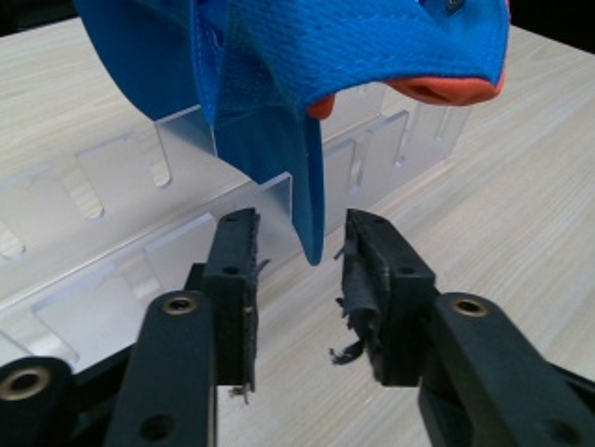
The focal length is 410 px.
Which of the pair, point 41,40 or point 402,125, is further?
point 41,40

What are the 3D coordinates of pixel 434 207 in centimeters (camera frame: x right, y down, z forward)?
(8.5, -1.0, 25.9)

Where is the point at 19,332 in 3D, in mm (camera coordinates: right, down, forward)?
(-93, 36, 127)

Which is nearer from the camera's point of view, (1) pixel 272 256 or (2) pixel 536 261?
(1) pixel 272 256

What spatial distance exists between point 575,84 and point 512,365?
408mm

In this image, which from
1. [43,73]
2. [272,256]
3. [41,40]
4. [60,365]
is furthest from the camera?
[41,40]

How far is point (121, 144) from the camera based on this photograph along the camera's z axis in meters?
0.180

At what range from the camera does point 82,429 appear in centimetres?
5.7

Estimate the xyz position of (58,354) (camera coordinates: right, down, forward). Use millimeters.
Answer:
(-89, 49, 143)

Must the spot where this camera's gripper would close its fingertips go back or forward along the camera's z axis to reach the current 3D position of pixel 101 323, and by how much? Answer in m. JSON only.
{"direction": "forward", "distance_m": 0.033}

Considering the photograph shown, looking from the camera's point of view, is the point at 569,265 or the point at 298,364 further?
the point at 569,265

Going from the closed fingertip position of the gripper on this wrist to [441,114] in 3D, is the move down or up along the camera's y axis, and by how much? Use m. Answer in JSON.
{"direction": "up", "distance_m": 0.070}

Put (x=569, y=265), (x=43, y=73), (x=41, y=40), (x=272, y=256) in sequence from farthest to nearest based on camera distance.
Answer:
1. (x=41, y=40)
2. (x=43, y=73)
3. (x=569, y=265)
4. (x=272, y=256)

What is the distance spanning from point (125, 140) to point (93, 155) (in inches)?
0.61

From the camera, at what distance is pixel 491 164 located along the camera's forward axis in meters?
0.290

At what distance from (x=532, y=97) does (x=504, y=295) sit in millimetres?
215

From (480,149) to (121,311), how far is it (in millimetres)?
264

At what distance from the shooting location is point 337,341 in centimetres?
19.5

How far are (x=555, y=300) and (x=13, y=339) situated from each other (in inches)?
9.65

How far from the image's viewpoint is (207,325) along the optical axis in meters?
0.066

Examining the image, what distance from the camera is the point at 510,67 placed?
386 mm

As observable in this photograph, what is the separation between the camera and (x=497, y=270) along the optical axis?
0.230 meters

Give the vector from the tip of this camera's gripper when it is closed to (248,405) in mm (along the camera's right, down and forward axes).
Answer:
(-23, 71, 58)

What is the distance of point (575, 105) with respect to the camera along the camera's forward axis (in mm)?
351

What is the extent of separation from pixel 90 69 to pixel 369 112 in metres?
0.242

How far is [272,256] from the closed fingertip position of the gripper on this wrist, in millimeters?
96

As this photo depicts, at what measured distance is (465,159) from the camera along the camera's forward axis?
29.2 centimetres
